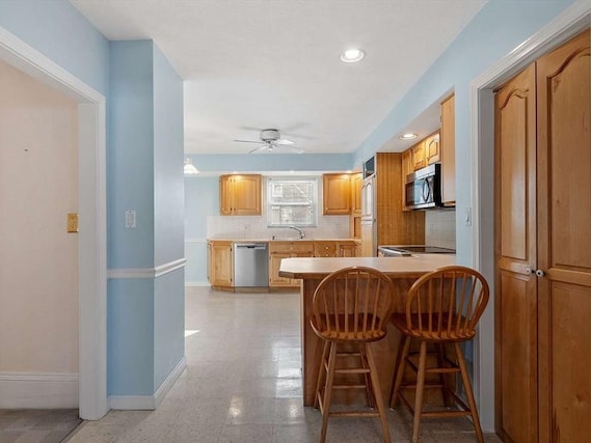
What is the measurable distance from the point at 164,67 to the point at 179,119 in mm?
414

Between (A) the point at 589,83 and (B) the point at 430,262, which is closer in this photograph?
(A) the point at 589,83

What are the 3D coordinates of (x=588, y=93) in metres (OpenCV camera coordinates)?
(1.10, -0.48, 1.25)

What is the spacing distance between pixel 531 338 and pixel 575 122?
38.5 inches

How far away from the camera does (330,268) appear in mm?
2140

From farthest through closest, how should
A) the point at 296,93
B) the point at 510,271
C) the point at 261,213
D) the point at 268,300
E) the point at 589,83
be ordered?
the point at 261,213 > the point at 268,300 > the point at 296,93 > the point at 510,271 > the point at 589,83

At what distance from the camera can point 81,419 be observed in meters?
2.05

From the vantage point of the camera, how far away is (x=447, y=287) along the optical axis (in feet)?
7.12

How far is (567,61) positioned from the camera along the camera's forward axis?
1346mm

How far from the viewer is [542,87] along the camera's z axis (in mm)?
1475

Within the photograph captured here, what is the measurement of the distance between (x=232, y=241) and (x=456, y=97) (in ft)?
14.4

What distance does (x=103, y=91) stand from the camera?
2119 mm

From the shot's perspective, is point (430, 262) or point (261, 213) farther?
point (261, 213)

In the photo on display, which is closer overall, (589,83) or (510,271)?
(589,83)

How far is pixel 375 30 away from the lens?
81.6 inches

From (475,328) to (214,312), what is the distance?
11.3 ft

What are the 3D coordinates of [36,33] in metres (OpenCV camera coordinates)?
(-1.21, -0.88, 1.57)

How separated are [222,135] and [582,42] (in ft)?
12.6

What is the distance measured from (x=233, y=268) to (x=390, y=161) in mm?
3151

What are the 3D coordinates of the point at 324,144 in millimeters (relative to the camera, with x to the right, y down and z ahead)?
(448, -1181, 5143)

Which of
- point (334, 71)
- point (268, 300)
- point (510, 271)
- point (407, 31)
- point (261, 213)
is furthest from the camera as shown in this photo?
point (261, 213)

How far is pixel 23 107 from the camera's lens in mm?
2210

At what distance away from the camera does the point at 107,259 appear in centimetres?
213
